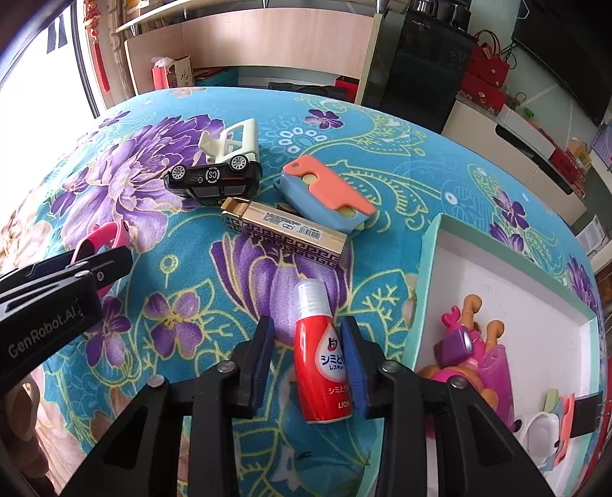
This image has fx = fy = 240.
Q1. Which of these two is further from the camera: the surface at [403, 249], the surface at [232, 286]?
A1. surface at [403, 249]

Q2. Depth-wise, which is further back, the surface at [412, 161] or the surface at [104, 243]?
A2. surface at [412, 161]

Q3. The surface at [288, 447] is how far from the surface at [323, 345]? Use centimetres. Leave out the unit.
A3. 6.0

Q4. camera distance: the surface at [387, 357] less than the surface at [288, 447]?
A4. nope

